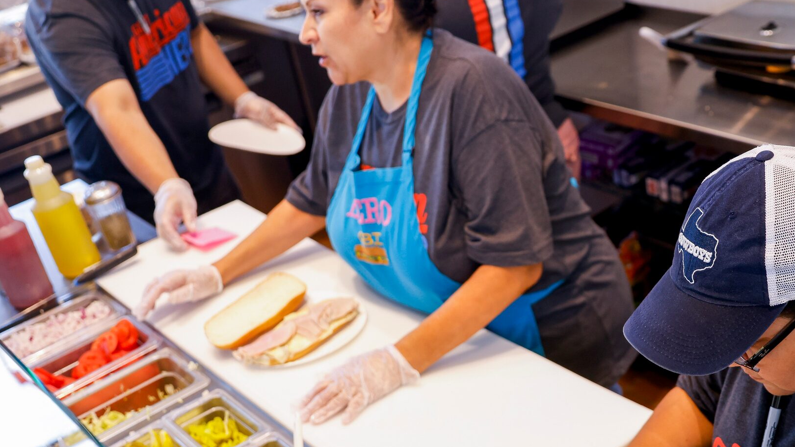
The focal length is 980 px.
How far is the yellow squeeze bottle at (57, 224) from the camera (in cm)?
263.3
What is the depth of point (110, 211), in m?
2.789
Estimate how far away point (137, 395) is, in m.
2.299
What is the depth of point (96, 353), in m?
2.439
